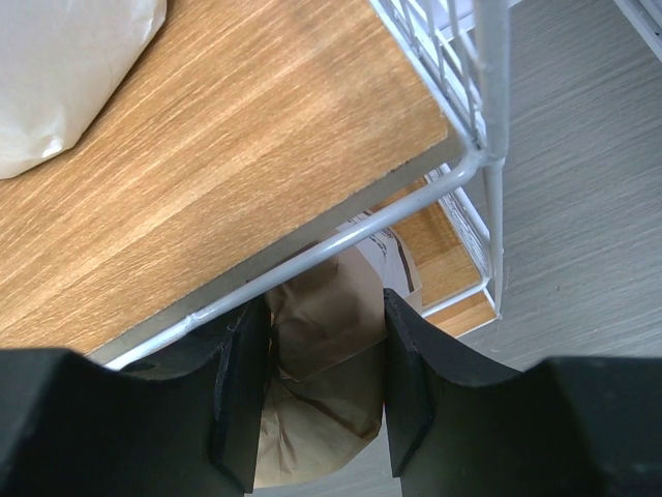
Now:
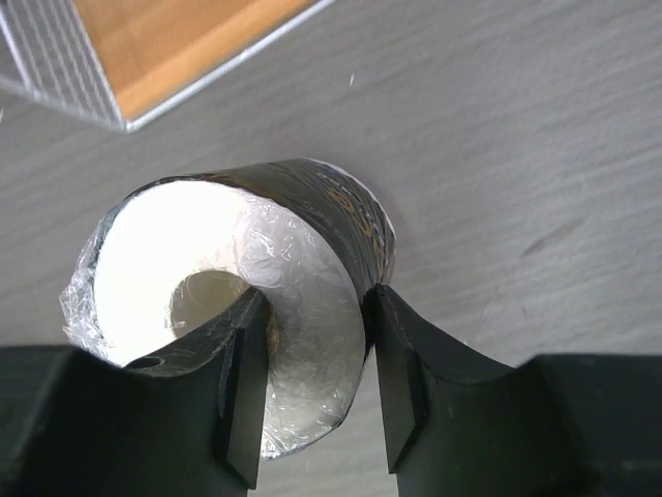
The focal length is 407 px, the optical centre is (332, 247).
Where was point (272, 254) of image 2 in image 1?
out of view
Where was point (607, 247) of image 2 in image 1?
out of view
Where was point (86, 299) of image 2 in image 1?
out of view
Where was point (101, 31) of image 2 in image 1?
hidden
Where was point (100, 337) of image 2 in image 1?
out of view
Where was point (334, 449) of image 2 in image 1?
out of view
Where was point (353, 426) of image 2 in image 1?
out of view
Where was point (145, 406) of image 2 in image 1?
on the gripper
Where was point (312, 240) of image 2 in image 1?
out of view
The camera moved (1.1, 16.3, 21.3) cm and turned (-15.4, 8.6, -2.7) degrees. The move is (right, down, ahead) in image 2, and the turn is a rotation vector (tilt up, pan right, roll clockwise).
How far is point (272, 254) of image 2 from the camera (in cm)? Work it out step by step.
In image 1: out of view, so can't triangulate
Depth by eye ~ 12.4 cm
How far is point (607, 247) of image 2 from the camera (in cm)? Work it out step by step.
In image 1: out of view, so can't triangulate
Depth by eye ~ 24.4 cm
